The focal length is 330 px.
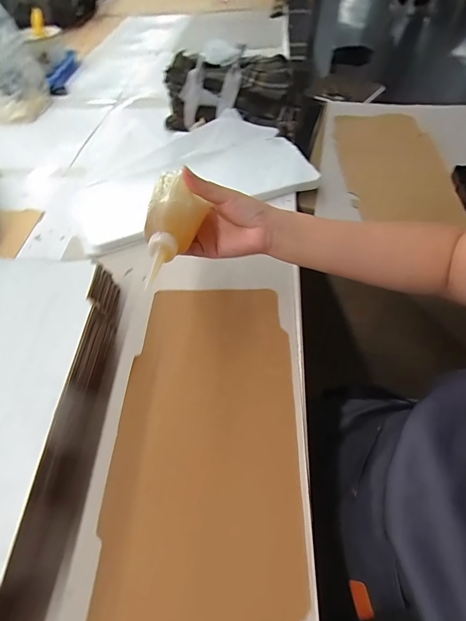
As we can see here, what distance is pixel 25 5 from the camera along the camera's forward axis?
1178 millimetres

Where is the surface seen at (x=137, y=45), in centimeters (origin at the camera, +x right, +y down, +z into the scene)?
(-31.6, -84.9, 115.3)

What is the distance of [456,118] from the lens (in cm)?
97.3

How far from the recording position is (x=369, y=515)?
0.343 metres

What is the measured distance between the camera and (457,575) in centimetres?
24.0

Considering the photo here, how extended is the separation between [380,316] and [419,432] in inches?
20.03

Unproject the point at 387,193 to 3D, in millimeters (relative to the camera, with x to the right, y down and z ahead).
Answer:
(366, -272, 864)

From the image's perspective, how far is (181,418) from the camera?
1.289 feet

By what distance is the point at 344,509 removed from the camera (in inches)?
14.56

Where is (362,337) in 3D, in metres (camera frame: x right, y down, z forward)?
(0.307, 0.071, 0.826)

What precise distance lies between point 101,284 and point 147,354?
11.3 centimetres

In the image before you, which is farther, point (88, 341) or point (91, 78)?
point (91, 78)

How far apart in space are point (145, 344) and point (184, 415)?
0.104 m

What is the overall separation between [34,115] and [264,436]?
0.918m

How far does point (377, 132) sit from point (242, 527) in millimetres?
857

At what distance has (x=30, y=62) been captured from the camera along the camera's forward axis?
2.784 ft

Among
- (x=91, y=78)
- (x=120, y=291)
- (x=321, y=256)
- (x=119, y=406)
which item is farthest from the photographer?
(x=91, y=78)

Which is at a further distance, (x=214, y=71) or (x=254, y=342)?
(x=214, y=71)

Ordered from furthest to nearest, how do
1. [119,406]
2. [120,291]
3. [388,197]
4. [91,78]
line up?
1. [91,78]
2. [388,197]
3. [120,291]
4. [119,406]

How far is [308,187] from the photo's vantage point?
0.637 meters

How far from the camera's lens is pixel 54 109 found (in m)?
0.899

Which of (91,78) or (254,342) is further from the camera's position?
(91,78)

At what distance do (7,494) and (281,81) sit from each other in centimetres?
82.7
